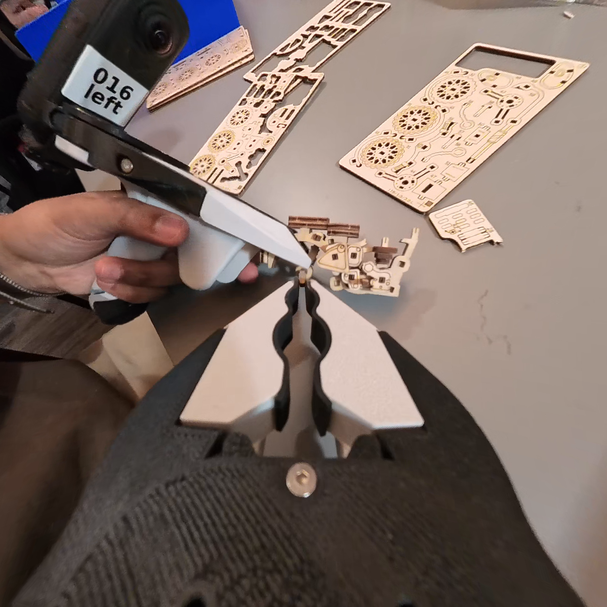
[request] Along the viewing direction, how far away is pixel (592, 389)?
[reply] 11.8 centimetres
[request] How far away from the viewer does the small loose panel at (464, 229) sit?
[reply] 16.3 centimetres
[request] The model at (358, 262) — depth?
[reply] 14.3 centimetres
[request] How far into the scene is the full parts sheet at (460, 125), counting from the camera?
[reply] 19.7 centimetres
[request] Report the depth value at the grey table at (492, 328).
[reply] 13.9 centimetres
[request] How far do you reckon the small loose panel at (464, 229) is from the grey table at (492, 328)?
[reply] 6.5 centimetres
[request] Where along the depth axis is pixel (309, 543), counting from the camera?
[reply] 4.2 centimetres
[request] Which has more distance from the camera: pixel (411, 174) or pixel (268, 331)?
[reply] pixel (411, 174)
